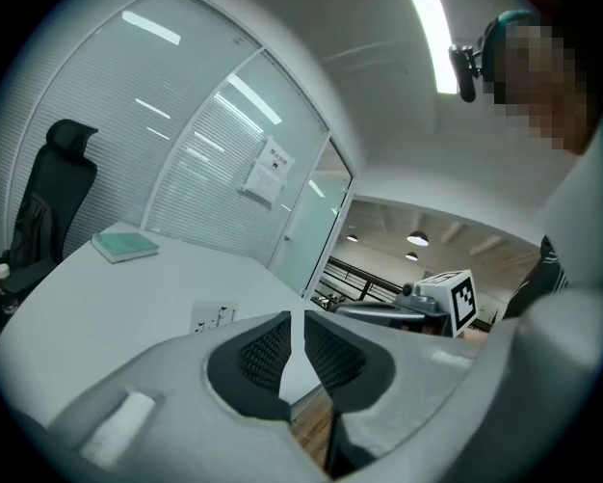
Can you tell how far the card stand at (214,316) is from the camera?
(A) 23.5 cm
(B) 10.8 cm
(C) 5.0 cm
A
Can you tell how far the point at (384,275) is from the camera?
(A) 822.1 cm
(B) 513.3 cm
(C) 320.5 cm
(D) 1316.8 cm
B
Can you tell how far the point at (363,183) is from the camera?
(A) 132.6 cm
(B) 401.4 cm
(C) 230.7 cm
C
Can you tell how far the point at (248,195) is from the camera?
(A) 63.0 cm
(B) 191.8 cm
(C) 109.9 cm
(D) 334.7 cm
C
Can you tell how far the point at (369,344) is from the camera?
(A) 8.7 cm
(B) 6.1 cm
B
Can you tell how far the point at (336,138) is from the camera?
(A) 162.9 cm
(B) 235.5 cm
A
